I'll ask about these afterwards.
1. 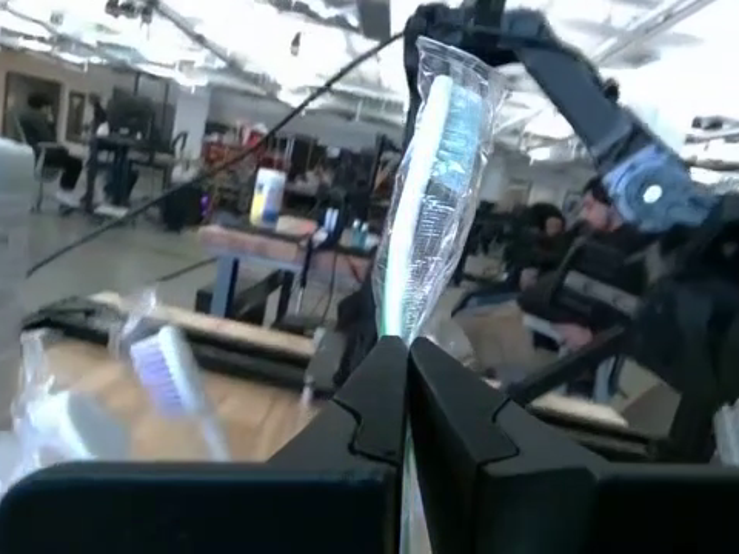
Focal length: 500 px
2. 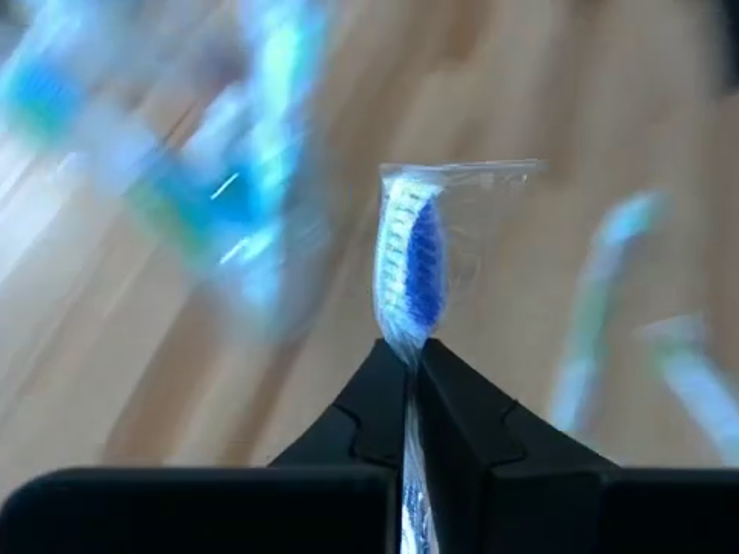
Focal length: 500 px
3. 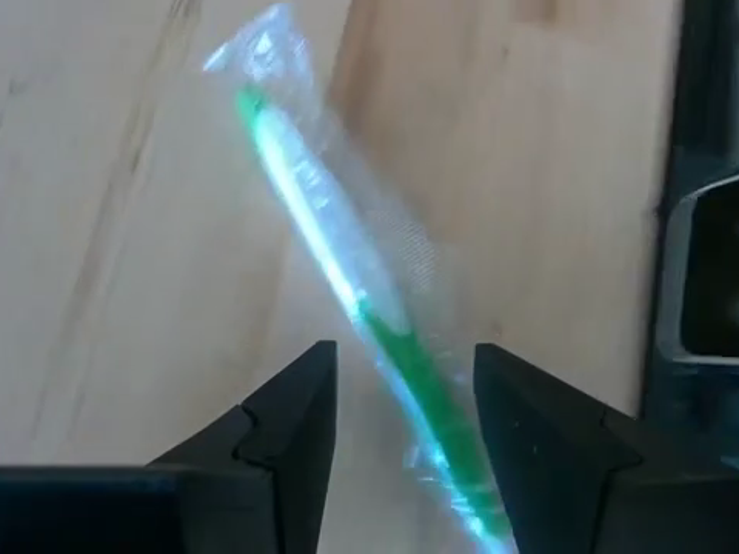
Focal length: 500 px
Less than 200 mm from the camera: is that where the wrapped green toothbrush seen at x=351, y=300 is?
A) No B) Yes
B
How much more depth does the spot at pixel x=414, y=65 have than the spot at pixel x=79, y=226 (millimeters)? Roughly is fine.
20 mm
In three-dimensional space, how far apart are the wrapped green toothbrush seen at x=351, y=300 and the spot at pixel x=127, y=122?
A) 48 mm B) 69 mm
B
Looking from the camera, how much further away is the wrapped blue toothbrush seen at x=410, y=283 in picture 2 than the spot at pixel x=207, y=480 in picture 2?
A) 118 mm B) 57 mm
B
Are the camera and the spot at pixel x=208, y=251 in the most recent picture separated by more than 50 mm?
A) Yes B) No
A
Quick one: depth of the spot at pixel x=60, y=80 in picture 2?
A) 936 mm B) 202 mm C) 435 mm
C
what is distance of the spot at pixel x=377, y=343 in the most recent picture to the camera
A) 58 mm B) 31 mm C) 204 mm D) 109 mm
D
